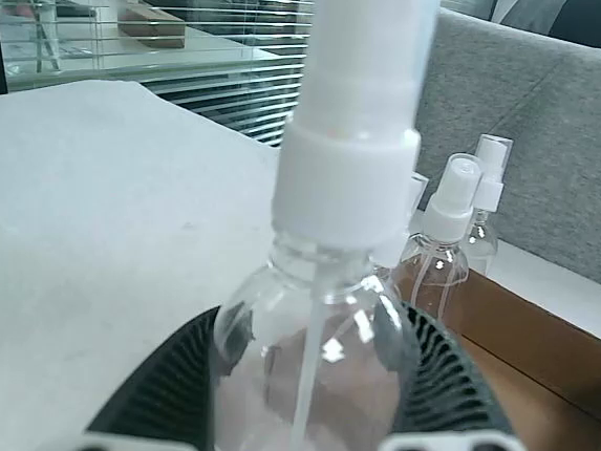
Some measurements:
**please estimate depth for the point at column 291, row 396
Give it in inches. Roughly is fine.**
4

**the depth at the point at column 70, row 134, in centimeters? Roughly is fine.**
57

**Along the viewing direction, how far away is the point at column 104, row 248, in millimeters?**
407

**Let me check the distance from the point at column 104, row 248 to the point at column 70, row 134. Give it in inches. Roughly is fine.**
9

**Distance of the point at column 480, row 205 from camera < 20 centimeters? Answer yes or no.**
No.

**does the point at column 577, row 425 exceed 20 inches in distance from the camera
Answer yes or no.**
No.

